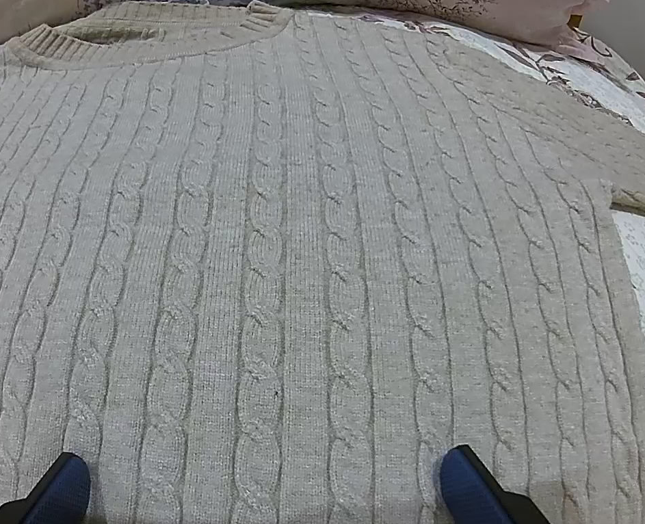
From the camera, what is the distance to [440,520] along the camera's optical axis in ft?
0.325

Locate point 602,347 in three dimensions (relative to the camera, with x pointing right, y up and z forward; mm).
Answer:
(111, -27, 137)

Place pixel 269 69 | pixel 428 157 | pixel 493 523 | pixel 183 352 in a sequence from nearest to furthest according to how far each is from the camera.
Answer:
pixel 493 523 → pixel 183 352 → pixel 428 157 → pixel 269 69

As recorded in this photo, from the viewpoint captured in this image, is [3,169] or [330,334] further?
[3,169]

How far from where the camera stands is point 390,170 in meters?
0.178

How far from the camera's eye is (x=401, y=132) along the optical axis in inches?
7.77

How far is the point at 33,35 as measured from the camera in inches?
9.05

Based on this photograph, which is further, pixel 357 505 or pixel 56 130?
pixel 56 130

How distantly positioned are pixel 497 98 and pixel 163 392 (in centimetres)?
24.3

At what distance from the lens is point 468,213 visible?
16.7 centimetres

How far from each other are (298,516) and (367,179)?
0.129 metres

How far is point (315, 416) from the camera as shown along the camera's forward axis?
0.374ft

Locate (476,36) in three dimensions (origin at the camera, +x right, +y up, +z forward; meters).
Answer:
(0.136, 0.198, 0.310)

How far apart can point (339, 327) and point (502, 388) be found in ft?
0.189

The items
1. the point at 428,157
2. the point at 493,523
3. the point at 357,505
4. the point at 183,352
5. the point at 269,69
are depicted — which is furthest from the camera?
the point at 269,69

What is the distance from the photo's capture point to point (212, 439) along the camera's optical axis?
0.107 meters

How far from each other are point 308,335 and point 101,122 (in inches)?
6.24

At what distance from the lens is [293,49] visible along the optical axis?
24.6 cm

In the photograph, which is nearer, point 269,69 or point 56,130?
point 56,130

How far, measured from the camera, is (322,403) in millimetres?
117

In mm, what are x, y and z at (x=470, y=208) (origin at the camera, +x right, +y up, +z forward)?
(62, 24, 169)

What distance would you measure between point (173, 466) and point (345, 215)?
0.106 meters

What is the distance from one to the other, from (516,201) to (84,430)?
0.189 meters
